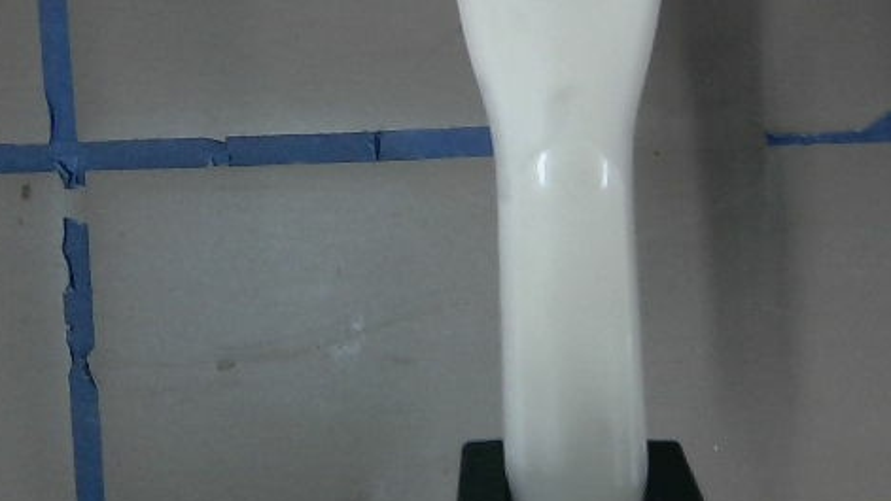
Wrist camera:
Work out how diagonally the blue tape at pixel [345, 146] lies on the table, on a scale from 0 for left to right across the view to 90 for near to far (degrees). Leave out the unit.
2
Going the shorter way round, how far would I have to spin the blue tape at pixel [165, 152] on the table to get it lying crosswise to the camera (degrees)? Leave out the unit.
0
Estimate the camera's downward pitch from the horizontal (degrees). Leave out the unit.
81
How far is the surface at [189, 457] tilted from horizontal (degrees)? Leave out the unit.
0
